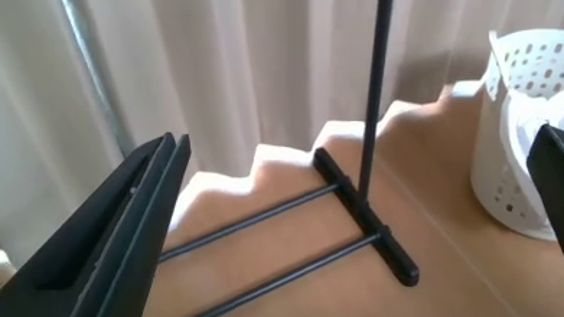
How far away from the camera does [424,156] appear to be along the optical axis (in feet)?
3.90

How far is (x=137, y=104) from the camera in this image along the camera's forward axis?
0.85 meters

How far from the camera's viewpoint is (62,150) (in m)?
0.90

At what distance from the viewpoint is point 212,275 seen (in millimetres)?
977

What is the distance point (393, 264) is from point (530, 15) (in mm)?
829

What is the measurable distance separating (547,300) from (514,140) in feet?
1.20

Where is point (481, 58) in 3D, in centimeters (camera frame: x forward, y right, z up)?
(130.7, 56.7, 28.7)

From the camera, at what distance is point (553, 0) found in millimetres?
1258

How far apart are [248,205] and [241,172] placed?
0.08m

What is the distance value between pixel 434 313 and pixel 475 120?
2.011ft

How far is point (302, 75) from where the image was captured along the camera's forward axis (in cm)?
101.3

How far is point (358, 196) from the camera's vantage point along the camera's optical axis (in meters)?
1.03

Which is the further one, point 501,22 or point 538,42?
point 501,22

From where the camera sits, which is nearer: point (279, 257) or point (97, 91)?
point (97, 91)

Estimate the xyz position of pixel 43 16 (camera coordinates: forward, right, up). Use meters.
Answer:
(0.694, -0.332, 0.199)

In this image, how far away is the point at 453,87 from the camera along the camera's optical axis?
4.440 feet

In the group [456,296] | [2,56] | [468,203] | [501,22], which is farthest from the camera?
[501,22]

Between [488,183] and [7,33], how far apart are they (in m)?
0.92

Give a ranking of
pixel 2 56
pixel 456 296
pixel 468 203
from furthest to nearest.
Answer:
pixel 468 203 → pixel 456 296 → pixel 2 56

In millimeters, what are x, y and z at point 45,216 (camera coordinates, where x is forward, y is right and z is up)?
(950, -454, -113)

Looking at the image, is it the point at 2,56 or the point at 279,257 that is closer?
the point at 2,56

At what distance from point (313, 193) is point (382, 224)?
180 millimetres

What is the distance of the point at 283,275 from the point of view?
3.128 feet
